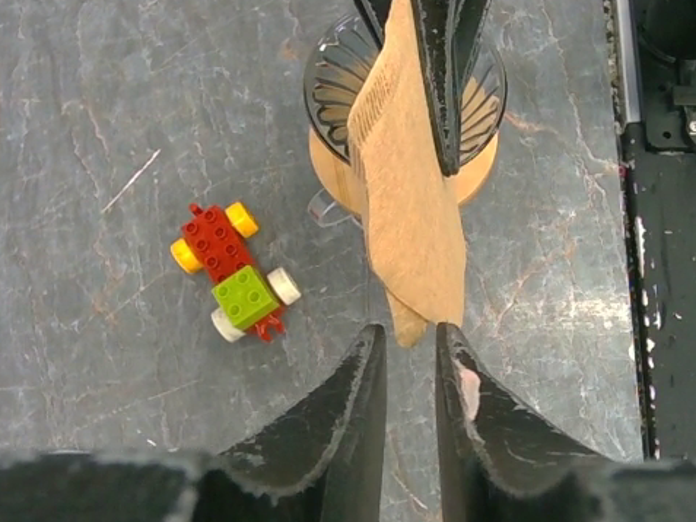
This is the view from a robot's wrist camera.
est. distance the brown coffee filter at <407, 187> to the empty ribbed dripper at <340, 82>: 235 mm.
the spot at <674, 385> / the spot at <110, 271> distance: 430 mm.
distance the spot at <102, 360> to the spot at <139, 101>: 219 mm.
